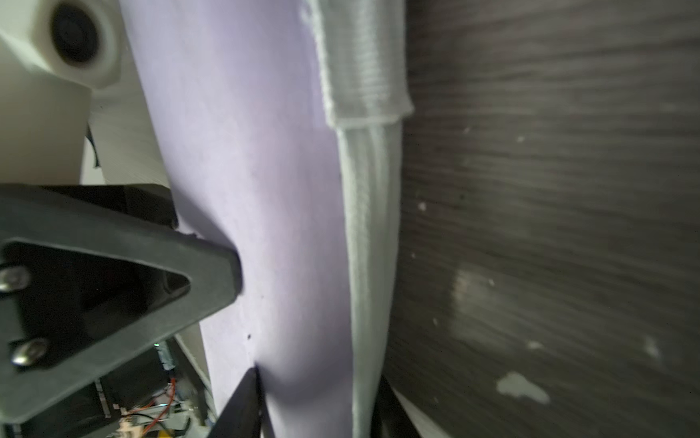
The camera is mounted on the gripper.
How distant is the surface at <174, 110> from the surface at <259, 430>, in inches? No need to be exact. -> 4
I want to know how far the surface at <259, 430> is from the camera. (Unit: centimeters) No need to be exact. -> 8
